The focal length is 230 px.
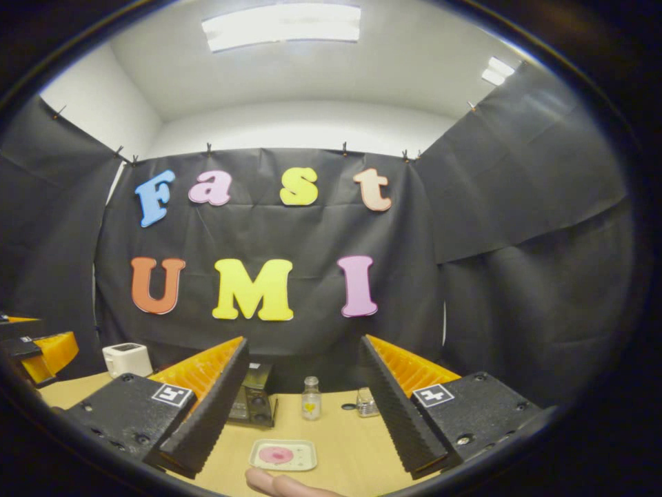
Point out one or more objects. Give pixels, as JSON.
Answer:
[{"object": "small square tray", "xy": [283, 454]}, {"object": "small clear bottle", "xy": [311, 399]}]

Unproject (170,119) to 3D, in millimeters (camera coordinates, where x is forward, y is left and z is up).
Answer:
(1629, 1764, 1731)

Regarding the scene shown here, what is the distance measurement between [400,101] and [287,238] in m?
2.402

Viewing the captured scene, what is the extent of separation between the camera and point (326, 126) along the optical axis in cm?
173.0

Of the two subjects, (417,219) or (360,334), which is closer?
(360,334)

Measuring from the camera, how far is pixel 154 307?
74.2 cm

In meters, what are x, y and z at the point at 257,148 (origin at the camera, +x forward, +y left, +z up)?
(1.157, 0.420, 0.690)

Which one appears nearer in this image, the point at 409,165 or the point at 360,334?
the point at 360,334

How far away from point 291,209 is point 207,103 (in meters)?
2.002

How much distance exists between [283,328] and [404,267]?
653 millimetres

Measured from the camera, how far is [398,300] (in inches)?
39.28

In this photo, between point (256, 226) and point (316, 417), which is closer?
point (316, 417)

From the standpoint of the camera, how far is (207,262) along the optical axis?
899 mm

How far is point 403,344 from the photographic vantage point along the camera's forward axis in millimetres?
924

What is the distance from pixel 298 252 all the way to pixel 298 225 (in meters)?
0.152

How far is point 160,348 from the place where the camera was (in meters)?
0.688

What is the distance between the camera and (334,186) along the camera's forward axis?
114.8 centimetres

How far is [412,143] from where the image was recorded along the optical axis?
1813 mm
